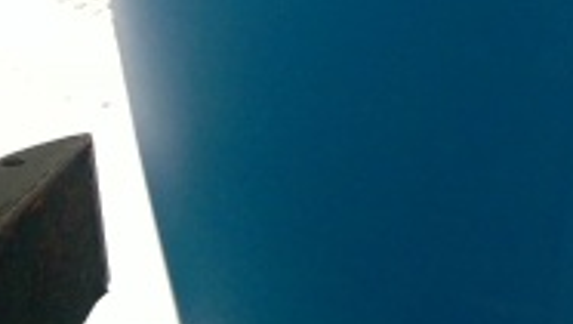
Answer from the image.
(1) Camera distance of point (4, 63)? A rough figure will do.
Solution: Its depth is about 23 cm.
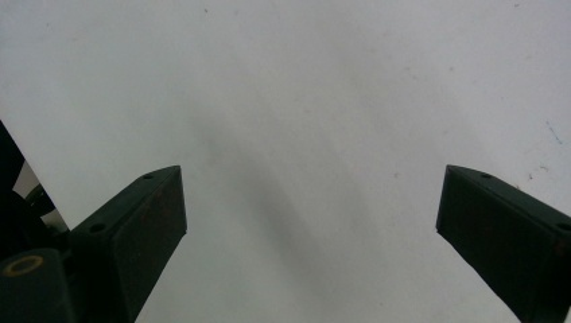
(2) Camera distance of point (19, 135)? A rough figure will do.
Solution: Its depth is about 16 cm.
